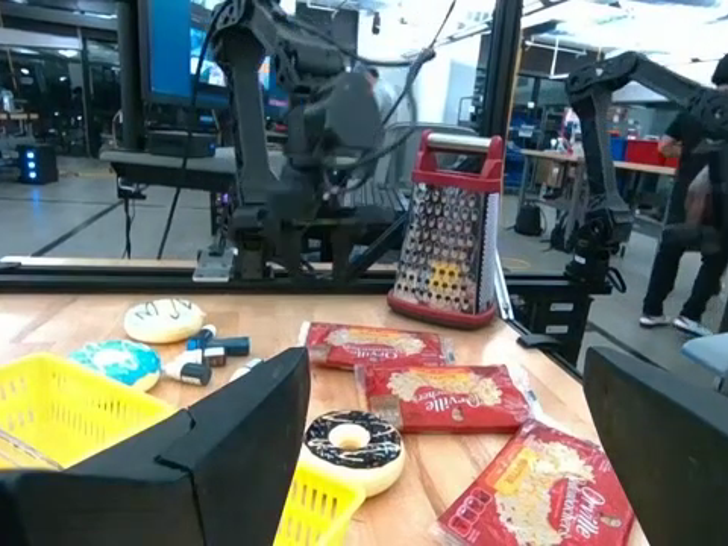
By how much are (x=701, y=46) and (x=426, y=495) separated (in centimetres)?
551.2

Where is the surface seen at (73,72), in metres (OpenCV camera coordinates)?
(-2.736, -1.901, 4.852)

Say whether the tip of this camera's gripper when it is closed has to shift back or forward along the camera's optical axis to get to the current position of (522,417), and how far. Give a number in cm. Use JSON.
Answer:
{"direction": "forward", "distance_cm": 32.2}

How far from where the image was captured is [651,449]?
79 millimetres

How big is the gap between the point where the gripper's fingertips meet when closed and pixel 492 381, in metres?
0.403

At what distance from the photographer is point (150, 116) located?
116.6 cm

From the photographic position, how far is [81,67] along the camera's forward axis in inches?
191.24

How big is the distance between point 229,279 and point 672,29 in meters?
5.286

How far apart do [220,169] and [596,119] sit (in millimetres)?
784

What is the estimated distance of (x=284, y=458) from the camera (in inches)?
3.55

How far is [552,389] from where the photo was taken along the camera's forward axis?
51.4 cm

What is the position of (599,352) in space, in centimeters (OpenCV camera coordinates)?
(4.9, 1.7, 9.8)

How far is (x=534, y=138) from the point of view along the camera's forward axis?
4.693 metres

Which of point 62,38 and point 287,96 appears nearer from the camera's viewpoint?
point 287,96

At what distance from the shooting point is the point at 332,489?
28.0cm

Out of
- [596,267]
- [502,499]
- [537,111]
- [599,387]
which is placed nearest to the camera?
[599,387]

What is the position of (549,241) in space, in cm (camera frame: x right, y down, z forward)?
(171.1, -28.6, 440.6)

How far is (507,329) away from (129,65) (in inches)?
38.30

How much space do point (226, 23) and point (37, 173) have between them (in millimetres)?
5469

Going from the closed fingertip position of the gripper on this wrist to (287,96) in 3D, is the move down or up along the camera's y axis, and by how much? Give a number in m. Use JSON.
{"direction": "up", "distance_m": 0.211}

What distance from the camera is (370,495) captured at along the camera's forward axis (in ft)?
1.122

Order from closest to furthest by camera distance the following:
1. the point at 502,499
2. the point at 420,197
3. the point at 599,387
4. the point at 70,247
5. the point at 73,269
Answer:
the point at 599,387 → the point at 502,499 → the point at 420,197 → the point at 73,269 → the point at 70,247

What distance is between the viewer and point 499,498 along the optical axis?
1.086 ft

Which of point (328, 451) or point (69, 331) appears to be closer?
point (328, 451)

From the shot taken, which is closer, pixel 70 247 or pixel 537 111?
pixel 70 247

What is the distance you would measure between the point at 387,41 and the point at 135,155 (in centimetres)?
380.4

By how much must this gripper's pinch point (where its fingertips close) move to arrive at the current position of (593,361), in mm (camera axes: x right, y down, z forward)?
(30, -2, -8)
